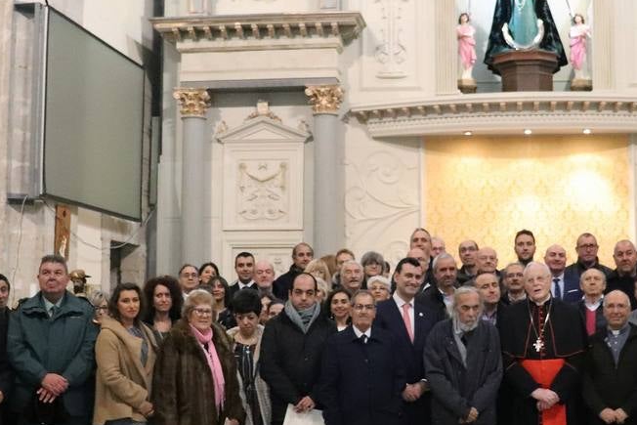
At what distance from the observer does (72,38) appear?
33.5 feet

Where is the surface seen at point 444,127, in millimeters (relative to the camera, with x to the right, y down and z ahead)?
(1431, -967, 12172)

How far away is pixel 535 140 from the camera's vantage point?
1279 cm

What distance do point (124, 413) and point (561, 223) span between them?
7977mm

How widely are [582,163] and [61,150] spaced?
20.1 feet

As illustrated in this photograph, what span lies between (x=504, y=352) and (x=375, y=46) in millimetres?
7210

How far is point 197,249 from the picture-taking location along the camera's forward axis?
1255cm

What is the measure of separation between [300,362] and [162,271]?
23.5 ft

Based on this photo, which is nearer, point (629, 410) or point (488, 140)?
point (629, 410)

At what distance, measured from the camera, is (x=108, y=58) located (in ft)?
37.0

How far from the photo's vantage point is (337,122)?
12568 mm

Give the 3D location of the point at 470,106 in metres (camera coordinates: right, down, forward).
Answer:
(1.71, -1.20, 12.00)

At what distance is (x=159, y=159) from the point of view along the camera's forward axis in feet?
43.1

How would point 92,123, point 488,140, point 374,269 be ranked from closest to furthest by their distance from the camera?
point 374,269 → point 92,123 → point 488,140

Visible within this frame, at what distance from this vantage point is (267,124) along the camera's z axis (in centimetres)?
1292

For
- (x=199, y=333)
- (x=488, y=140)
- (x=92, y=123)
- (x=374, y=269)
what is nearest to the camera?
(x=199, y=333)

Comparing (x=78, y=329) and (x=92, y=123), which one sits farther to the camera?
(x=92, y=123)

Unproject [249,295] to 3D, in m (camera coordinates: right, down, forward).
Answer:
(-0.39, 0.47, 6.15)

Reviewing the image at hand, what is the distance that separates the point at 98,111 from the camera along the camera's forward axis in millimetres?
11005

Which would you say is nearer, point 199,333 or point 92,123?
point 199,333

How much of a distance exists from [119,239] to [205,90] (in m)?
2.06

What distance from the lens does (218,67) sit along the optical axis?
12708mm

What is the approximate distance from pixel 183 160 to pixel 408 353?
6911mm
